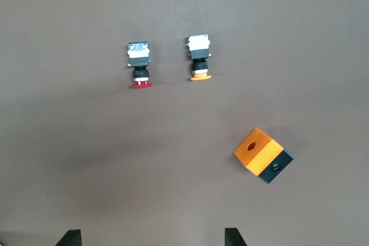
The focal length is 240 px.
The side offset from the fingertips to the yellow-capped button @ (199, 56) works out to three inches right.
To aim the arm at the red-capped button @ (138, 65), jog it two inches left and seven inches up.
Ignoring sideways offset, the red-capped button @ (138, 65) is ahead of the fingertips along the approach axis by eleven inches.
